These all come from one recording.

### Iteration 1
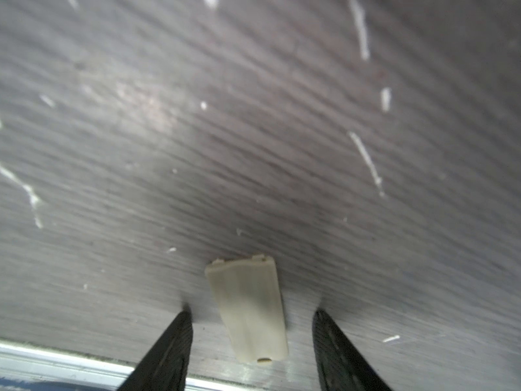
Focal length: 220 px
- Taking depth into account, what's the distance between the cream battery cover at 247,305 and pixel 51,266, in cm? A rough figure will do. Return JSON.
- {"value_cm": 7}

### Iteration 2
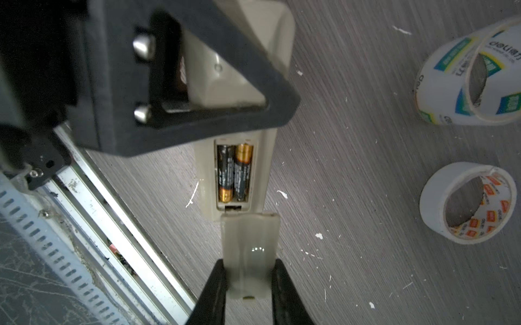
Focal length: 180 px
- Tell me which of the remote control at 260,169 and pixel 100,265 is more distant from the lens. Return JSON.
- {"value": "pixel 100,265"}
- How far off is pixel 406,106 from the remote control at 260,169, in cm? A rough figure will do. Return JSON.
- {"value_cm": 22}
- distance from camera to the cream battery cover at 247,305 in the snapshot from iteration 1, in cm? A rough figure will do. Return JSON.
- {"value_cm": 8}
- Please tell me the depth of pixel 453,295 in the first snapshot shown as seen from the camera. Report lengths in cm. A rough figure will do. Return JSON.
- {"value_cm": 9}
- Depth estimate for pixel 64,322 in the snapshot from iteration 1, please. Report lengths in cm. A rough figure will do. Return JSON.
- {"value_cm": 10}
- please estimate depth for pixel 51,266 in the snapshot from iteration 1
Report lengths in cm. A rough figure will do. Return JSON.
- {"value_cm": 7}
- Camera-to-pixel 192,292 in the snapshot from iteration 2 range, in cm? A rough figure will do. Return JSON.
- {"value_cm": 26}
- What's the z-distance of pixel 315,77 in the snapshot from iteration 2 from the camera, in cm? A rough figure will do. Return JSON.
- {"value_cm": 21}
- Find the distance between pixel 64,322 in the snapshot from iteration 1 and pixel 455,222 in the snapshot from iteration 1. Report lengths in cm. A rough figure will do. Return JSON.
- {"value_cm": 16}
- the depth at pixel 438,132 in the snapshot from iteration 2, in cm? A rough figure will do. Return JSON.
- {"value_cm": 22}
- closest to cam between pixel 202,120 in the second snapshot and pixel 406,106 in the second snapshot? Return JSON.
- {"value": "pixel 202,120 in the second snapshot"}
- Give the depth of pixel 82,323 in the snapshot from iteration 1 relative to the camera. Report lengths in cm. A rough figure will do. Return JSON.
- {"value_cm": 10}
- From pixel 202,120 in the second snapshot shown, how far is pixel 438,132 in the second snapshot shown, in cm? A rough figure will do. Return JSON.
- {"value_cm": 29}
